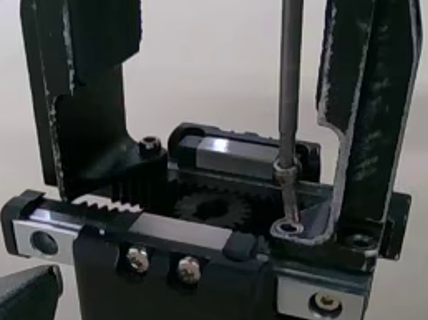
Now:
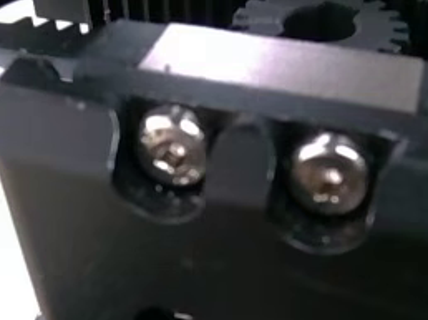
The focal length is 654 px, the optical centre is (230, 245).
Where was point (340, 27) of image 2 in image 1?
[221, 210]
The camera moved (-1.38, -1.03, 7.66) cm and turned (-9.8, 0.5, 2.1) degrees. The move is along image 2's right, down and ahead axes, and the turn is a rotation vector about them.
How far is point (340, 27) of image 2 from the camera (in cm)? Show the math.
In image 1: (221, 210)
Lens distortion: small
With the camera's turn undone = (221, 210) rotated by (9.8, -0.5, -2.1) degrees = (212, 96)
Parallax in x = 212 - 340 = -128 px
Pixels from centre = 212 - 230 = -18 px
Depth = (focal length × move right - pixels from centre × move ahead) / parallax = (654 × (-1.38) - (-18) × 7.66) / (-128) = (-902.52 - (-137.88)) / (-128) = -764.64 / (-128) = 6.0 cm
